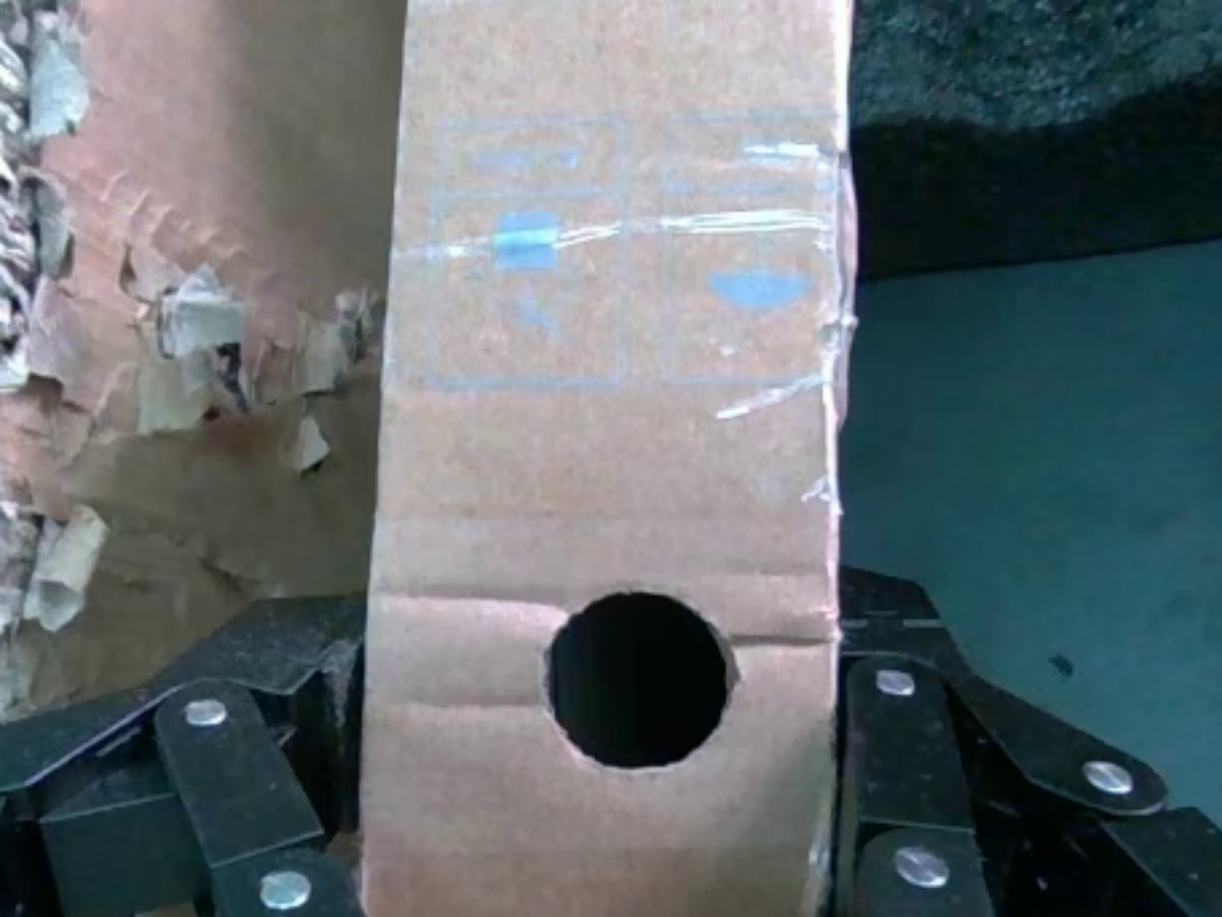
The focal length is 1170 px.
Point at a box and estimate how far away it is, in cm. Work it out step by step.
Pixel: (606, 524)
Opposite edges: (381, 481), (834, 497)
Size in pixels = √((834 - 381)² + (497 - 481)²) = 453 px
Actual size ≈ 5.1 cm
Distance = focal length · actual size / size in pixels = 1170 · 5.1 / 453 = 13.2 cm
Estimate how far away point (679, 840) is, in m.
0.128
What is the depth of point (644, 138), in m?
0.136
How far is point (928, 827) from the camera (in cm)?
10.2
